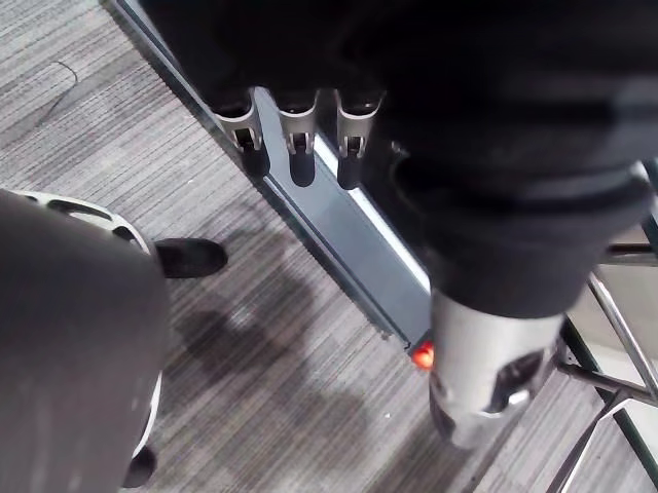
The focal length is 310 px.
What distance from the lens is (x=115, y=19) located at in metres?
0.528

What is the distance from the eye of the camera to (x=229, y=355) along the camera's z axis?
1.899 ft

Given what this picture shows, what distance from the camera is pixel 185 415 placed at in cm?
55.6

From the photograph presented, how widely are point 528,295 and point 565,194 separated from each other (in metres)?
0.026

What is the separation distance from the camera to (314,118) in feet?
0.457

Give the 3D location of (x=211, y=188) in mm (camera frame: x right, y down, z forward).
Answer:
(-234, -122, 572)

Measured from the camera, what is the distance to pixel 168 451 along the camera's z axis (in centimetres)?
54.7

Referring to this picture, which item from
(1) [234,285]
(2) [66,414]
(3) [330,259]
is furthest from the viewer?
(1) [234,285]

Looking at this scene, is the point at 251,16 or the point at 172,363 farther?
the point at 172,363

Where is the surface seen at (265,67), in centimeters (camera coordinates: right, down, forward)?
(-1.8, -4.6, 7.6)

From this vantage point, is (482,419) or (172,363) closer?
(482,419)

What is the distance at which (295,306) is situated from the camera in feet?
2.017

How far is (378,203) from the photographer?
50.8 cm

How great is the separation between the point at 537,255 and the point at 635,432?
46.94 inches

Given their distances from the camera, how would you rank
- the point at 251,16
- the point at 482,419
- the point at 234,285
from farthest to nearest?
the point at 234,285
the point at 482,419
the point at 251,16

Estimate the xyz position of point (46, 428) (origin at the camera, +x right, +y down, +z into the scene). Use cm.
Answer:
(-13.2, 7.9, 13.9)

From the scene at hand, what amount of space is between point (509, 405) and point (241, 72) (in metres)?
0.130

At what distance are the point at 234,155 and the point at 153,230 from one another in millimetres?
196

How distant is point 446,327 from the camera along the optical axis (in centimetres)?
9.8

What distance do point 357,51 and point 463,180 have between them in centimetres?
3.6

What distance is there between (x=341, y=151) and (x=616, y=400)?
850mm

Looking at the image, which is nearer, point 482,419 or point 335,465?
point 482,419

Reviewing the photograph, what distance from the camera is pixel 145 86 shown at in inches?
21.30
